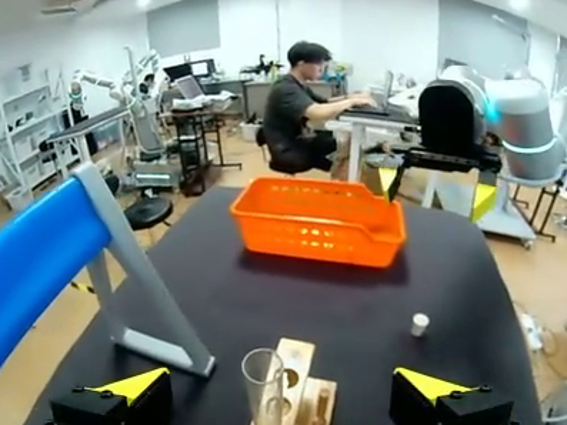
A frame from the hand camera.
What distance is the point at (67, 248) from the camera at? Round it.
~19cm

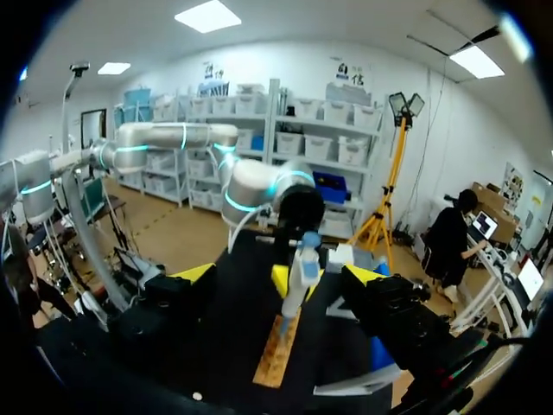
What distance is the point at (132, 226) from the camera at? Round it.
~190cm

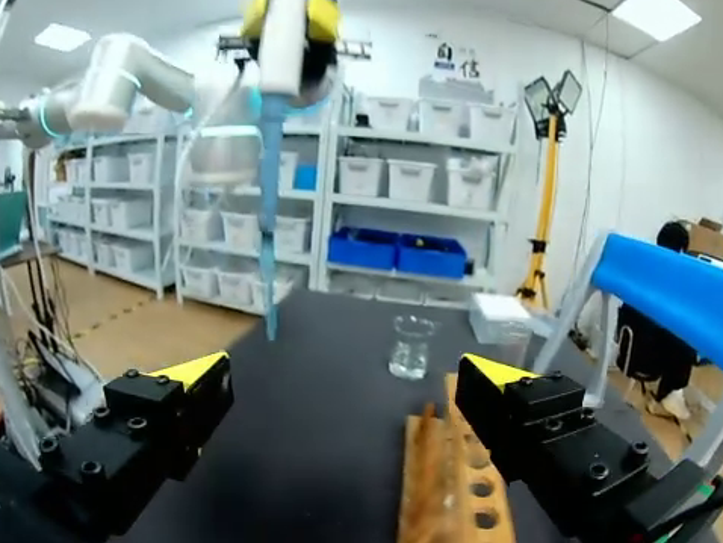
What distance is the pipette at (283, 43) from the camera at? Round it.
~14cm

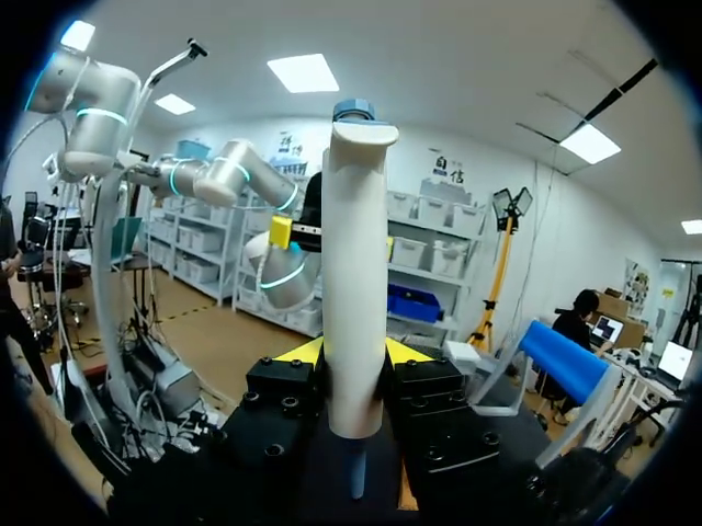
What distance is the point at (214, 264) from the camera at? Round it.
~271cm

